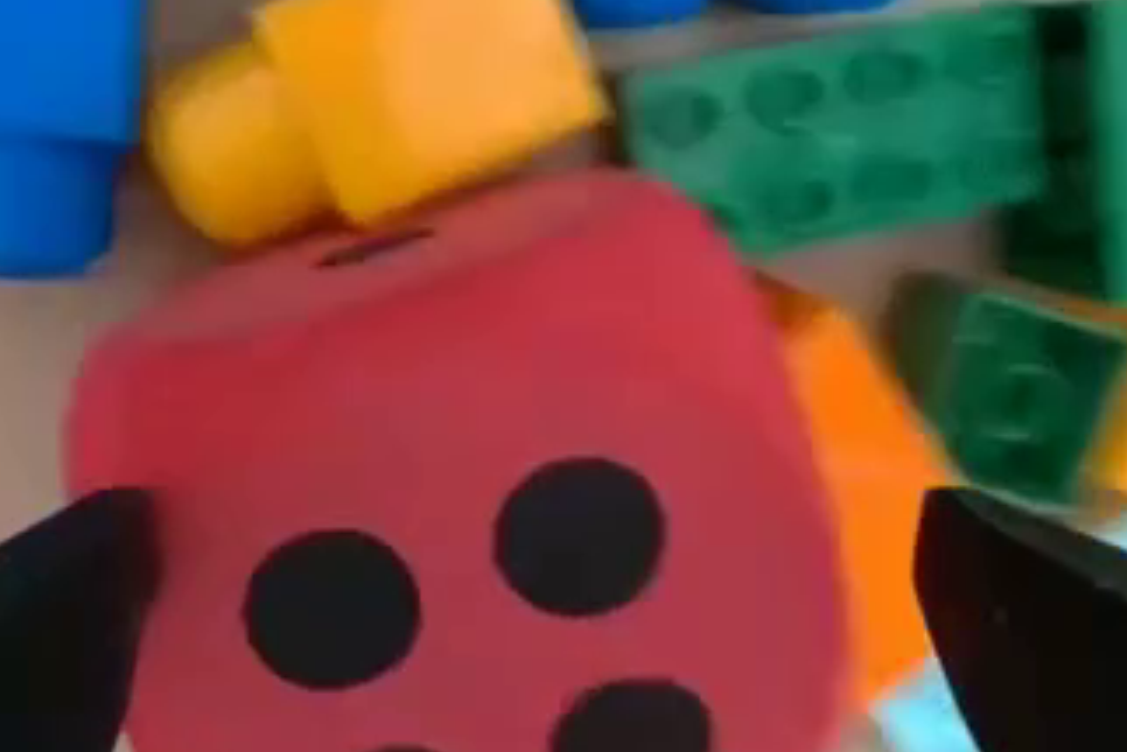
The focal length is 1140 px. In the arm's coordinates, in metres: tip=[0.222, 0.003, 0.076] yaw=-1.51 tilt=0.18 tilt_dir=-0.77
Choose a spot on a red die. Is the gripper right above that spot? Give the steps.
Red die: pixel (474, 564)
Where the gripper would land: (535, 540)
Error right in the picture ≈ -0.006 m
Error up in the picture ≈ -0.002 m
Picture right, in the arm's axes = (cos(yaw), sin(yaw)) = (cos(-1.51), sin(-1.51)) = (0.061, -0.998)
Picture up, in the arm's axes = (-sin(yaw), cos(yaw)) = (0.998, 0.061)
Move = error right × picture right + error up × picture up = -0.006 × (0.061, -0.998) + (-0.002) × (0.998, 0.061) = (-0.002, 0.006) m
New position = tip + move = (0.222, 0.003) + (-0.002, 0.006) = (0.220, 0.009) m
Length of the move = √((-0.002)² + 0.006²) = 0.006 m
Lined up (within 0.02 m)? 0.006 < 0.02, so yes
